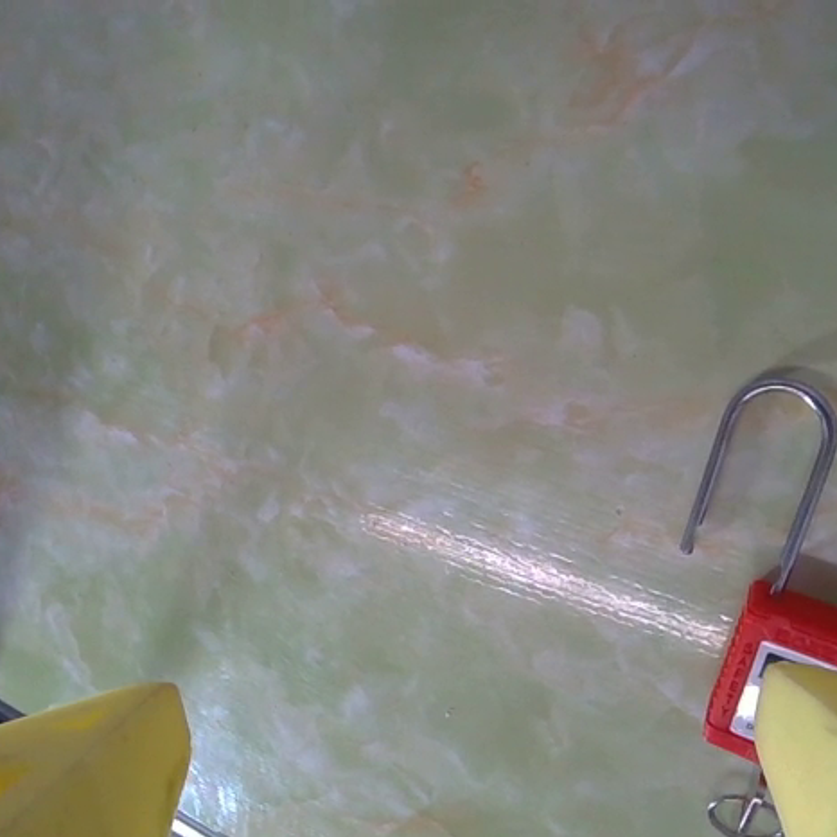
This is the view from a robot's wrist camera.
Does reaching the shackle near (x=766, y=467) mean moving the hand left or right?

right

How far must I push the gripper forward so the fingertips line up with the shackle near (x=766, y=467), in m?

0.105

